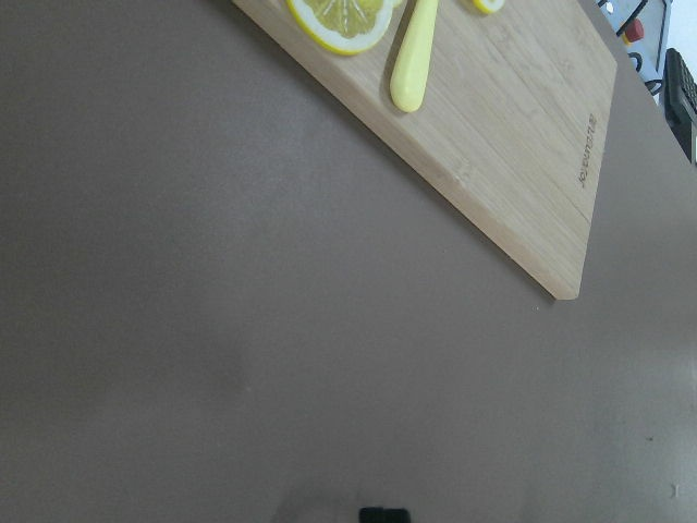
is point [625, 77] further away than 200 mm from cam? Yes.
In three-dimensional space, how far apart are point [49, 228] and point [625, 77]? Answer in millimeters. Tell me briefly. 540 mm or so.
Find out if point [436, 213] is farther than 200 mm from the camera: Yes.
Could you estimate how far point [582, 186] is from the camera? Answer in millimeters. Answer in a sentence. It's 385 mm away.
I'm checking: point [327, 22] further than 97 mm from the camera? Yes.
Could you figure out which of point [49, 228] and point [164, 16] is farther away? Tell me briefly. Point [164, 16].
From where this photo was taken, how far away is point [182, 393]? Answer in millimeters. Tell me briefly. Close to 194 mm.
